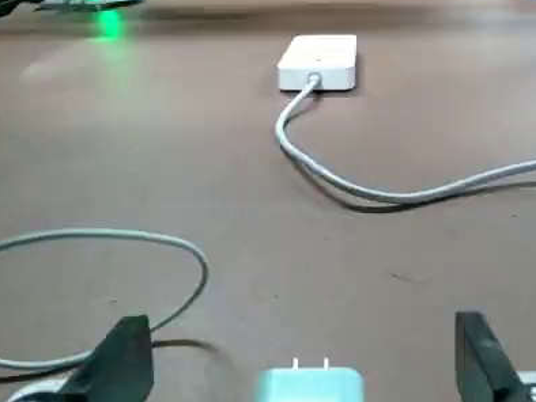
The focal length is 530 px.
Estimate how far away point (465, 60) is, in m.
0.701
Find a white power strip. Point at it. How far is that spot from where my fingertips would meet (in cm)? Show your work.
Where the fingertips would meet: at (307, 318), depth ≈ 15.6 cm
White power strip: at (327, 56), depth ≈ 63.0 cm
Forward = object depth − fingertip depth = 63.0 − 15.6 = 47.4 cm
Right of the fingertips ≈ -0.3 cm
Down from the fingertips ≈ -14.7 cm
Distance = √(forward² + right² + down²) = √(47.4² + (-0.3)² + (-14.7)²) = 49.6 cm
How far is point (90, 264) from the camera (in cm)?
31.1
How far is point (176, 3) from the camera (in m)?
1.249
